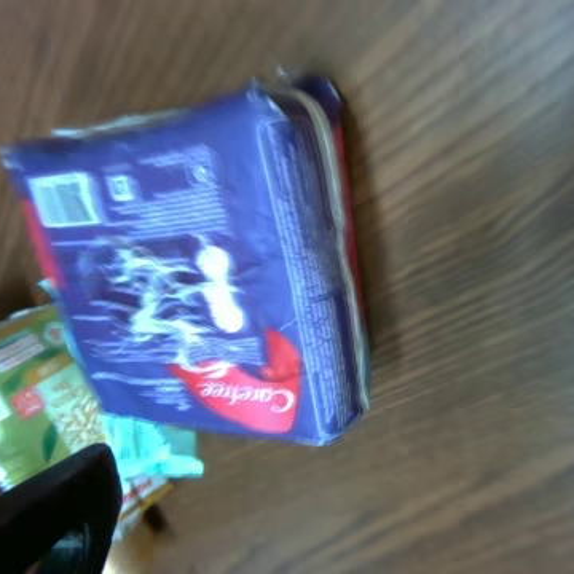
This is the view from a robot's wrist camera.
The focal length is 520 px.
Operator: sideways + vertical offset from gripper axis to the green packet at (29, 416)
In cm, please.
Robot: 17.7 cm to the left; 11.1 cm down
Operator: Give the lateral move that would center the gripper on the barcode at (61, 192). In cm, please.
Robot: 10.7 cm to the left
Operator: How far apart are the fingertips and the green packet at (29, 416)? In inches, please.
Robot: 10.2 in
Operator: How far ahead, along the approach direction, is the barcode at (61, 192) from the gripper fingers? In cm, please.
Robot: 11.2 cm
